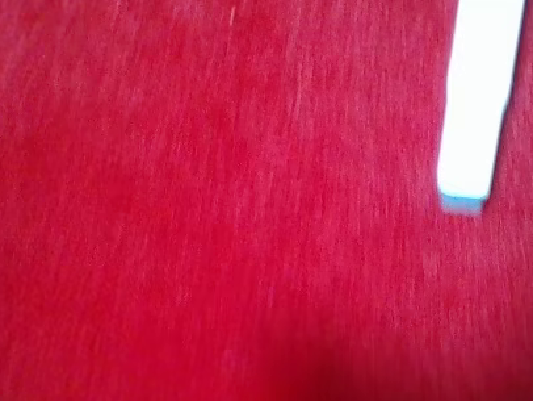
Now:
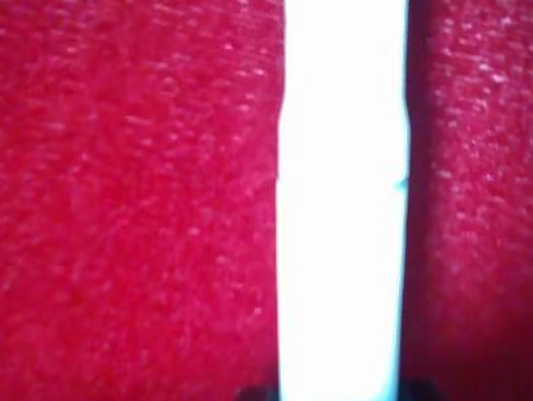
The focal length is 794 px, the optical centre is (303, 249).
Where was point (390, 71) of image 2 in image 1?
out of view
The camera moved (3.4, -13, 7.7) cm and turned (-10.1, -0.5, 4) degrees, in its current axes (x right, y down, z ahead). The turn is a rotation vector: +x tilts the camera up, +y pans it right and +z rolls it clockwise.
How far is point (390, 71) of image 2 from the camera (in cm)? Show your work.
In image 1: out of view, so can't triangulate
Estimated depth ~ 10.1 cm
